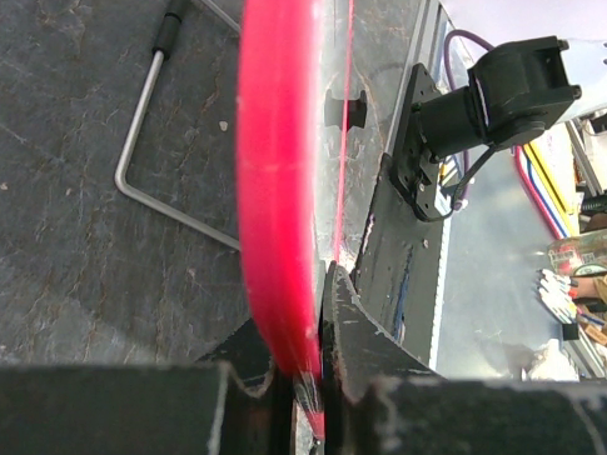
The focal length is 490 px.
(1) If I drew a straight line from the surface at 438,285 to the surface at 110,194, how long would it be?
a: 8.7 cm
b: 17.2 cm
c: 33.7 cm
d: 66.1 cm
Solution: c
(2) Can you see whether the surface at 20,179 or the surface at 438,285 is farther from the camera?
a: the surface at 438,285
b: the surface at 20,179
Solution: a
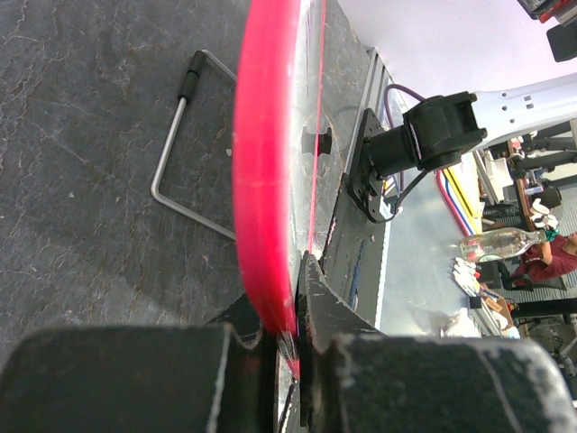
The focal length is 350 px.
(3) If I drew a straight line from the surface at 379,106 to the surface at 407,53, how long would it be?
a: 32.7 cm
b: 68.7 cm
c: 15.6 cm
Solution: c
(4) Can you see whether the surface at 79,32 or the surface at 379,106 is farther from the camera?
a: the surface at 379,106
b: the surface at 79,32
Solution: a
